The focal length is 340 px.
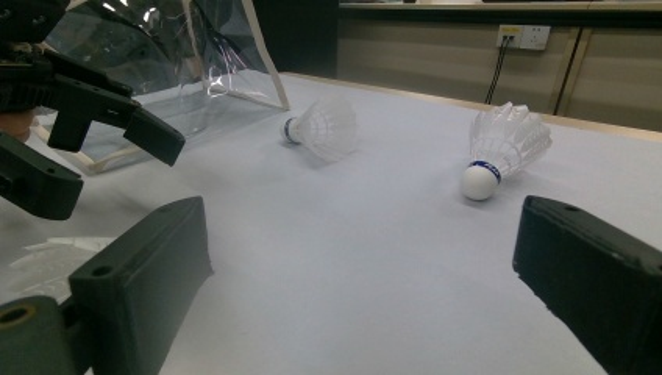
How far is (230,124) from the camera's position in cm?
41.9

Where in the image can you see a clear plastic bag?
(180,63)

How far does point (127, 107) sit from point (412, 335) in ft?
0.74

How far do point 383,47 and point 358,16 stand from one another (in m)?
0.19

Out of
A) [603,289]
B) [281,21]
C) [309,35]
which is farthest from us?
[309,35]

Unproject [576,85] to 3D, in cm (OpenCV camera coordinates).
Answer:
(91.1, -37.7, 124.6)

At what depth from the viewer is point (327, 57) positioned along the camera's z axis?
1.43m

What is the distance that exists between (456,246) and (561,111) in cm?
141.2

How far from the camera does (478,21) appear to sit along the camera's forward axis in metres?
1.33

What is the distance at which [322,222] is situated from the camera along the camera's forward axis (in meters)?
0.24

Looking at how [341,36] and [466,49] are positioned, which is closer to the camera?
[466,49]

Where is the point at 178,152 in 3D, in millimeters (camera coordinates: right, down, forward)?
(-104, -24, 233)

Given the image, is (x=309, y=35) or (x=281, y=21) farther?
(x=309, y=35)

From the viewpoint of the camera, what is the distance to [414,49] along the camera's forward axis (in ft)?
5.01

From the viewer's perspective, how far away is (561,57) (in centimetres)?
123.4

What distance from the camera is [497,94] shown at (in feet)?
4.62

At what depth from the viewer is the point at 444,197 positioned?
260 millimetres

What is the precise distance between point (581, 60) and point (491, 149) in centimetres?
130.0
